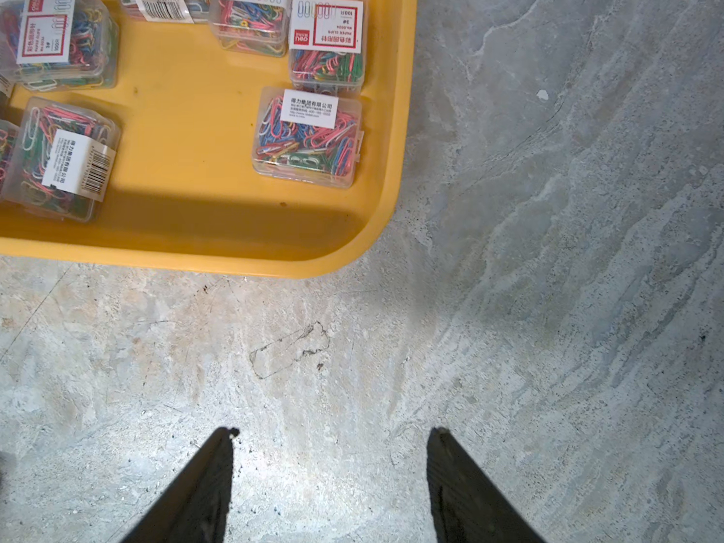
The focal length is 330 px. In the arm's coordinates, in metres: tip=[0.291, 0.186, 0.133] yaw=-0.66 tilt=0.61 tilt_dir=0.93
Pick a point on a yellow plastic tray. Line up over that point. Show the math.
Yellow plastic tray: at (190, 212)
Where the gripper would land: (328, 371)
Offset right in the picture ≈ -0.101 m
Offset up in the picture ≈ 0.104 m
Picture right, in the arm's axes = (cos(yaw), sin(yaw)) = (cos(-0.66), sin(-0.66)) = (0.790, -0.613)
Picture up, in the arm's axes = (-sin(yaw), cos(yaw)) = (0.613, 0.790)
Move = offset right × picture right + offset up × picture up = -0.101 × (0.790, -0.613) + 0.104 × (0.613, 0.790) = (-0.016, 0.144) m
New position = tip + move = (0.291, 0.186) + (-0.016, 0.144) = (0.275, 0.330) m
Distance to move = √((-0.016)² + 0.144²) = 0.145 m
Lined up before moving (within 0.02 m)? 0.145 ≥ 0.02, so no
